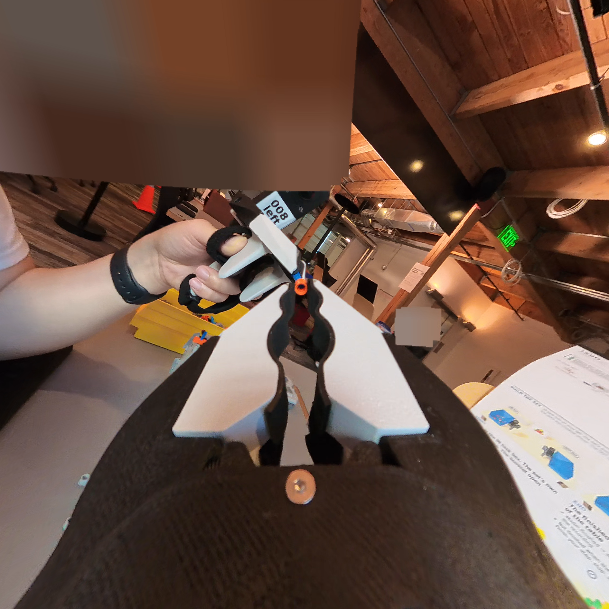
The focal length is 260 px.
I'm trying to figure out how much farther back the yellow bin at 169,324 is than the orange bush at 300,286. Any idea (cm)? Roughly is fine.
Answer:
39 cm
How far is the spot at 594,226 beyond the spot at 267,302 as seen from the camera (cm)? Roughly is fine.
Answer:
315 cm
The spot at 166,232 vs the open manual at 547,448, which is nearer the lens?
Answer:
the spot at 166,232
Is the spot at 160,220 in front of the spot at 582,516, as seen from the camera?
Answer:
no
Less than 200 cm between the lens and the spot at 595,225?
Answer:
no
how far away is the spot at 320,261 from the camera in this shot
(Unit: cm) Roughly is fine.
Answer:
391 cm
